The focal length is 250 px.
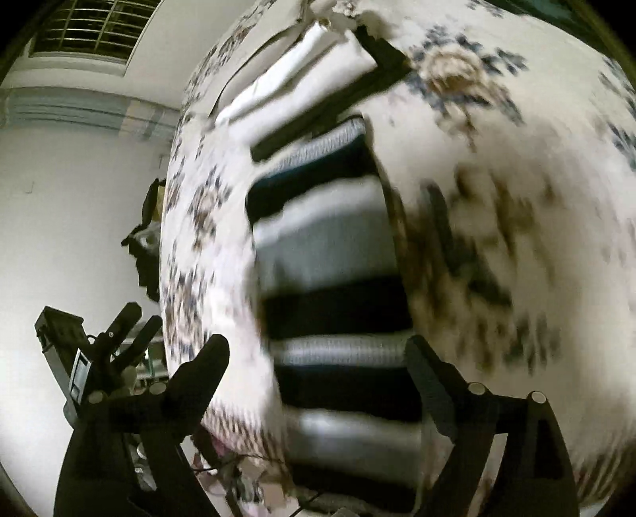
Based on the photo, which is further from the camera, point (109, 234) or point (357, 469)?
point (109, 234)

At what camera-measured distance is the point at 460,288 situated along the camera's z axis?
22.3 cm

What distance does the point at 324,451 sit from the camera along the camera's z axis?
1.009 feet

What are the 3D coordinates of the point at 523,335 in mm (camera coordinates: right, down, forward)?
(207, 69, 175)

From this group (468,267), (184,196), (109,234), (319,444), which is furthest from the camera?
(109,234)

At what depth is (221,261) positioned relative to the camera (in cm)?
52.4

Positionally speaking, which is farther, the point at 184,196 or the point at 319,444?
the point at 184,196

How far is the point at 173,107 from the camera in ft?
5.007

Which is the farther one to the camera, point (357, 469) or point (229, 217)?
point (229, 217)

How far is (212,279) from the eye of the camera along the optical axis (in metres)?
0.554

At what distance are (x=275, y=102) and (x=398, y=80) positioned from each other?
0.176 m

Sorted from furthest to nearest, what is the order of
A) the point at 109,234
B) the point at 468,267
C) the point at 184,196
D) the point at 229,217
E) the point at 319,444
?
the point at 109,234 > the point at 184,196 > the point at 229,217 > the point at 319,444 > the point at 468,267

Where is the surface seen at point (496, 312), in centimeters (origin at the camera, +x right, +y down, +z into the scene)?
(18.1, 4.7, 19.7)

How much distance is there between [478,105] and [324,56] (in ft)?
0.645

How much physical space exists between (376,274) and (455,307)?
96 mm

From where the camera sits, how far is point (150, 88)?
1.221 m

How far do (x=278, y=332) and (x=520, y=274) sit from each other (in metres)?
0.337

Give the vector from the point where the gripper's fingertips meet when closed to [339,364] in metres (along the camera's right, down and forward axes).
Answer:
(0.027, 0.089, 0.166)

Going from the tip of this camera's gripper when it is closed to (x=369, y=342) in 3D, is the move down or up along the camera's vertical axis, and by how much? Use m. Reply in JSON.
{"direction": "down", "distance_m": 0.052}

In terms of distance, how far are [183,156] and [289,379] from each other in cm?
82.8

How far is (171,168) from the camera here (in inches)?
33.23

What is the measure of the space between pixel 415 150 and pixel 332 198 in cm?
12.1

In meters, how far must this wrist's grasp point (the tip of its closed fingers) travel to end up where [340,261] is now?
0.178

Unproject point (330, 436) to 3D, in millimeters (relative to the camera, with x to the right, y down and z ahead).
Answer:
(20, 253, 301)

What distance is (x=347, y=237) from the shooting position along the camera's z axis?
29.4 centimetres

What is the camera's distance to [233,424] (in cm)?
49.1

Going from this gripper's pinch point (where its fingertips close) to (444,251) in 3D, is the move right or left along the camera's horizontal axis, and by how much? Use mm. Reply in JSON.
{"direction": "right", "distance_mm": 133}
